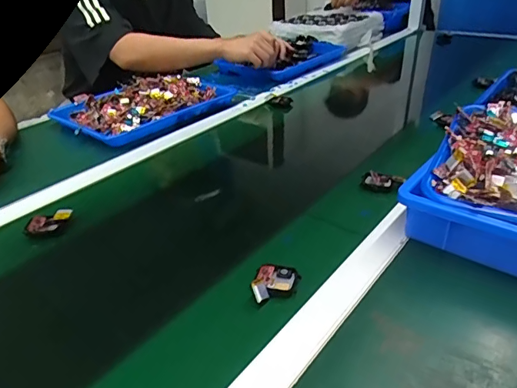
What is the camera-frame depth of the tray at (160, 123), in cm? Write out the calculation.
Opposite edges: (54, 121), (238, 91)
Physical span across the view: about 38.7 cm
Span in pixels = sqrt((238 - 54)^2 + (121 - 91)^2) = 186 px
Focal length: about 440 px
Depth = focal length * physical span / span in pixels = 440 * 38.7 / 186 = 91.5 cm
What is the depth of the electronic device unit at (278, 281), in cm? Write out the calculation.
Opposite edges: (250, 283), (297, 283)
Physical span across the view: about 4.9 cm
Span in pixels = 297 - 250 = 47 px
Depth = focal length * physical span / span in pixels = 440 * 4.9 / 47 = 45.9 cm
